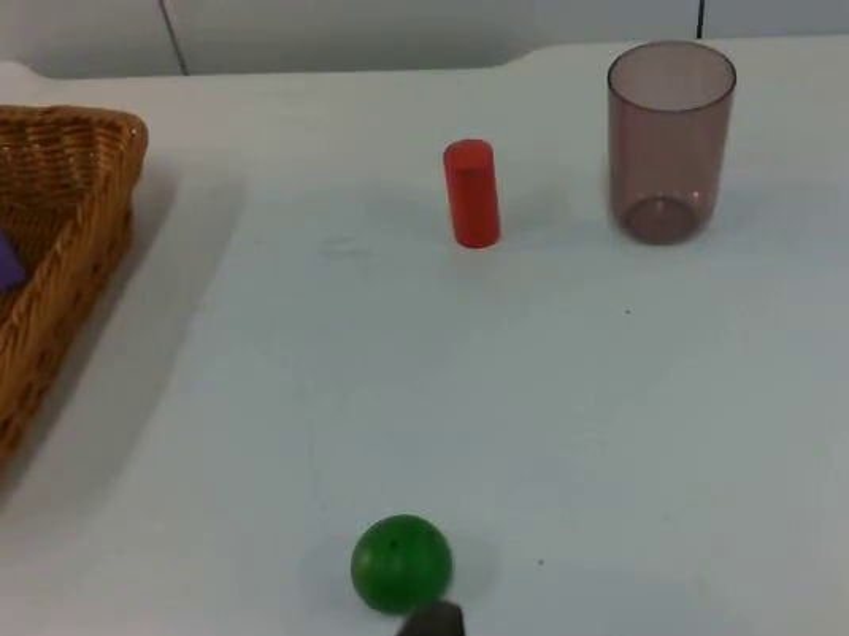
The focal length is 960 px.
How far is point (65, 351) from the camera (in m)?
0.548
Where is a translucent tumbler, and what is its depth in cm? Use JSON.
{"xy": [668, 143], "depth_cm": 51.7}
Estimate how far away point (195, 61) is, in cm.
77.3
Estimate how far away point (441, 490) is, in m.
0.475
